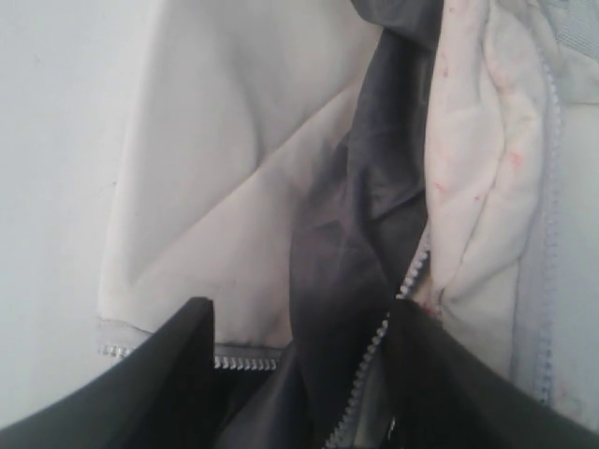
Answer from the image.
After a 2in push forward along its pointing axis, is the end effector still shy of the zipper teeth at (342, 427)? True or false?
False
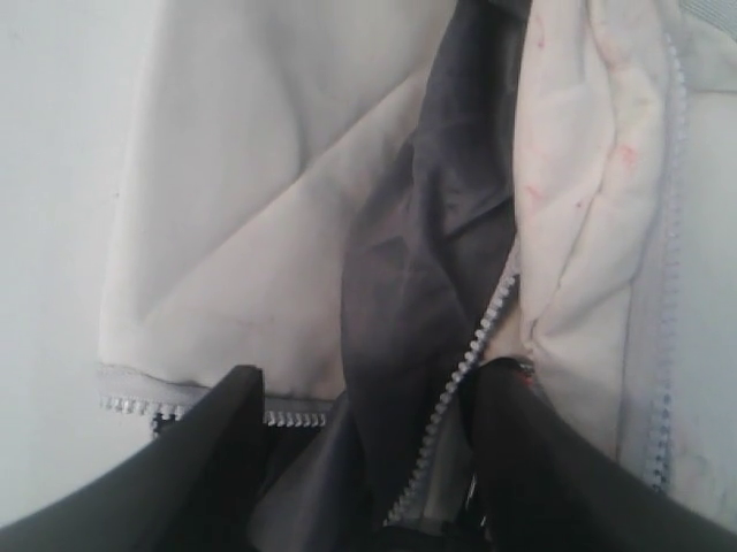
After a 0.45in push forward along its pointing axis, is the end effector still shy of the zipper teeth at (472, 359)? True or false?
True
